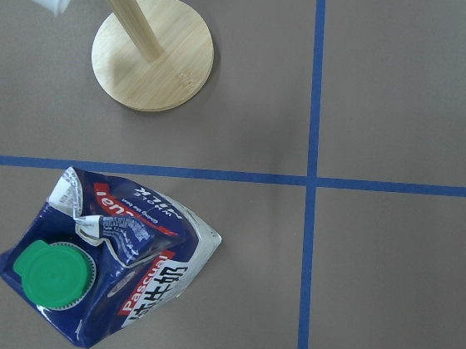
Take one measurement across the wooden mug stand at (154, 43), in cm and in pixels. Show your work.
Physical size ≈ 12.6 cm
Endpoints: (93, 43), (212, 44)
Size in the image = √((212 - 93)² + (44 - 43)²) = 119 px
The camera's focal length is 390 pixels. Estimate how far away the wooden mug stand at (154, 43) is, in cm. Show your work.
Depth = focal length · physical size / size in the image = 390 · 12.6 / 119 = 41.3 cm
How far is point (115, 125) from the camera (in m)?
0.406
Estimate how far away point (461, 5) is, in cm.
42.7
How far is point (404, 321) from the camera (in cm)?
37.5
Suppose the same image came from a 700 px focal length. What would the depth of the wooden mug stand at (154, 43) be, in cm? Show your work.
Depth = focal length · physical size / size in the image = 700 · 12.6 / 119 = 74.1 cm
